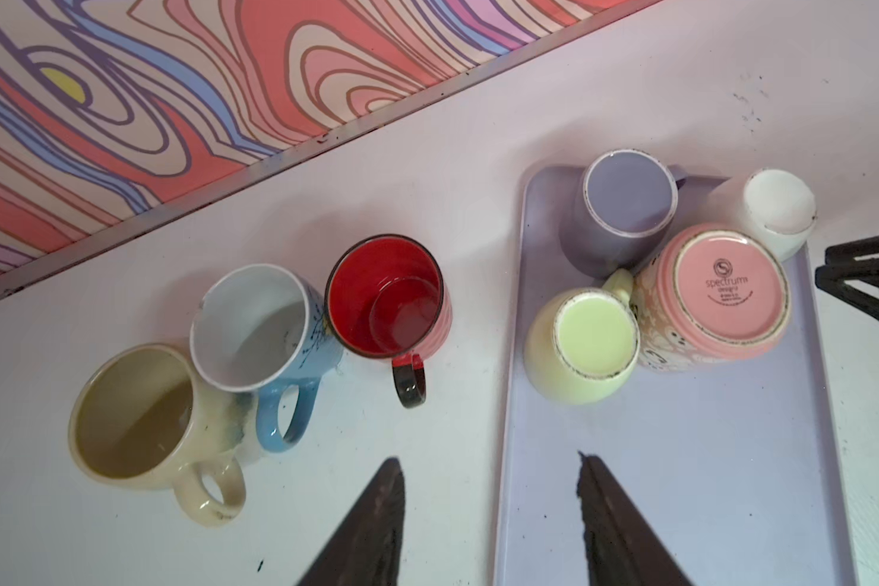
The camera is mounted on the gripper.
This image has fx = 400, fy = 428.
**Question:** If the picture were rotated 90 degrees to the right, would the red mug sit above or below the pale yellow glazed cup at pixel x=153, y=424?
**Answer:** below

**Question:** Which direction, left or right in the image, do you nudge the red mug to move it farther from the lavender cup at pixel x=620, y=214?
**Answer:** left

**Question:** Measuring how far the handle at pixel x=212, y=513 is from the lavender cup at pixel x=620, y=214, with the tape's end hooked on the handle, which way does the tape run across the photo: left or right?
**Answer:** right

